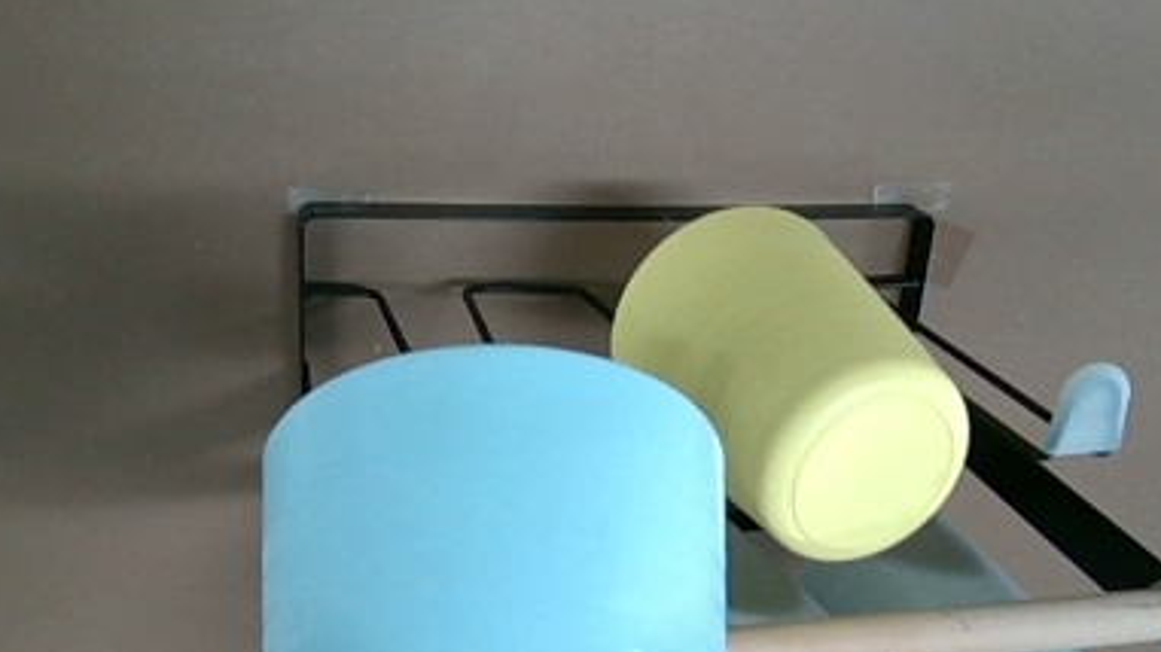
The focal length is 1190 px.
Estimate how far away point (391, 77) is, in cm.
37.8
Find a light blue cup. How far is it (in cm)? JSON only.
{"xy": [489, 513], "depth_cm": 15.0}
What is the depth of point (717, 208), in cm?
42.5
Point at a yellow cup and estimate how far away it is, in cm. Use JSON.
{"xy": [836, 412], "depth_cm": 27.5}
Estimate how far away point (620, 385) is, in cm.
16.2
